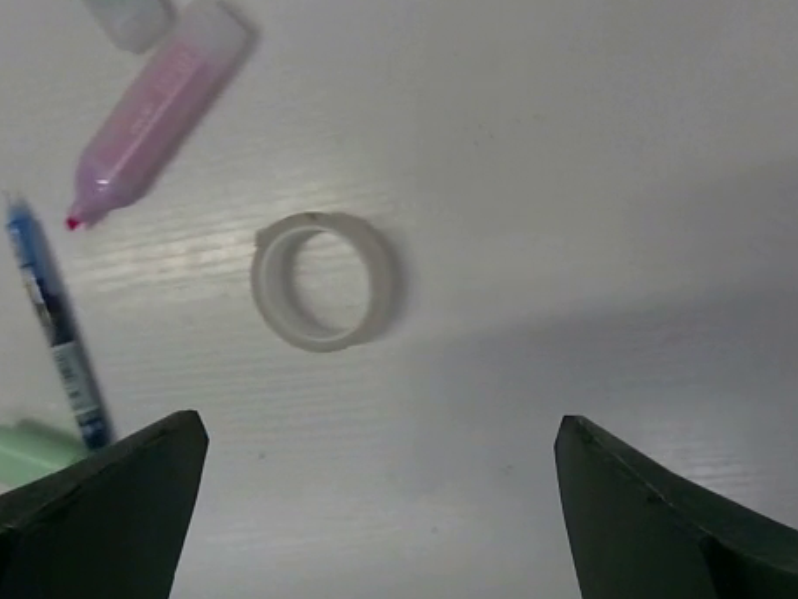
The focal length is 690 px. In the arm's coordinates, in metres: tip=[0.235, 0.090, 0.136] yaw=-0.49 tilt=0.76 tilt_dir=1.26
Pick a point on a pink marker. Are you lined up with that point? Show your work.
Pink marker: pixel (168, 98)
Where the gripper would land if lowered vertically: (441, 355)
Error right in the picture ≈ -0.100 m
Error up in the picture ≈ 0.095 m
Picture right, in the arm's axes = (cos(yaw), sin(yaw)) = (cos(-0.49), sin(-0.49)) = (0.882, -0.471)
Picture up, in the arm's axes = (-sin(yaw), cos(yaw)) = (0.471, 0.882)
Move = error right × picture right + error up × picture up = -0.100 × (0.882, -0.471) + 0.095 × (0.471, 0.882) = (-0.043, 0.131) m
New position = tip + move = (0.235, 0.090) + (-0.043, 0.131) = (0.192, 0.221) m
Distance to move = √((-0.043)² + 0.131²) = 0.138 m
Lined up (within 0.02 m)? 0.138 ≥ 0.02, so no
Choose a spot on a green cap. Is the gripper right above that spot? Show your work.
Green cap: pixel (21, 453)
Where the gripper would land if lowered vertically: (441, 355)
Error right in the picture ≈ -0.171 m
Error up in the picture ≈ -0.043 m
Picture right, in the arm's axes = (cos(yaw), sin(yaw)) = (cos(-0.49), sin(-0.49)) = (0.882, -0.471)
Picture up, in the arm's axes = (-sin(yaw), cos(yaw)) = (0.471, 0.882)
Move = error right × picture right + error up × picture up = -0.171 × (0.882, -0.471) + (-0.043) × (0.471, 0.882) = (-0.171, 0.043) m
New position = tip + move = (0.235, 0.090) + (-0.171, 0.043) = (0.064, 0.133) m
Distance to move = √((-0.171)² + 0.043²) = 0.176 m
Lined up (within 0.02 m)? 0.176 ≥ 0.02, so no
